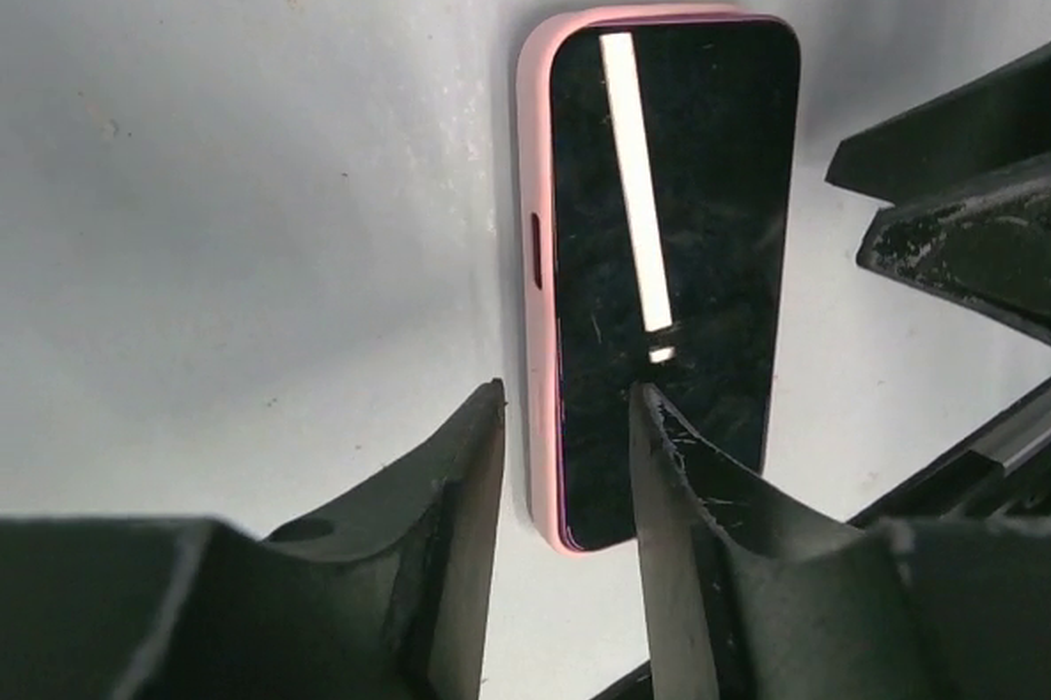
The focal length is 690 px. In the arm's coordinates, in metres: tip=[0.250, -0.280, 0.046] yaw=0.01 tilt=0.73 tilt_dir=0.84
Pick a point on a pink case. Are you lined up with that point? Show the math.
Pink case: at (534, 70)
Where the gripper would land if lowered straight down: (490, 338)
Gap right in the image ~ 0.009 m
Gap up in the image ~ 0.066 m
Image right, in the arm's axes = (cos(yaw), sin(yaw)) = (cos(0.01), sin(0.01)) = (1.000, 0.010)
Image up, in the arm's axes = (-sin(yaw), cos(yaw)) = (-0.010, 1.000)
Move = gap right * image right + gap up * image up = 0.009 * (1.000, 0.010) + 0.066 * (-0.010, 1.000) = (0.008, 0.066) m
Goal = tip + move = (0.250, -0.280) + (0.008, 0.066) = (0.258, -0.214) m
Distance to move = sqrt(0.008**2 + 0.066**2) = 0.066 m
Lined up (within 0.02 m)? 0.066 >= 0.02, so no
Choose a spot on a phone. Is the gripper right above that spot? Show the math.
Phone: at (656, 110)
Where the gripper would land if lowered straight down: (490, 338)
Gap right in the image ~ 0.039 m
Gap up in the image ~ 0.057 m
Image right, in the arm's axes = (cos(yaw), sin(yaw)) = (cos(0.01), sin(0.01)) = (1.000, 0.010)
Image up, in the arm's axes = (-sin(yaw), cos(yaw)) = (-0.010, 1.000)
Move = gap right * image right + gap up * image up = 0.039 * (1.000, 0.010) + 0.057 * (-0.010, 1.000) = (0.038, 0.057) m
Goal = tip + move = (0.250, -0.280) + (0.038, 0.057) = (0.288, -0.223) m
Distance to move = sqrt(0.038**2 + 0.057**2) = 0.069 m
Lined up (within 0.02 m)? 0.069 >= 0.02, so no
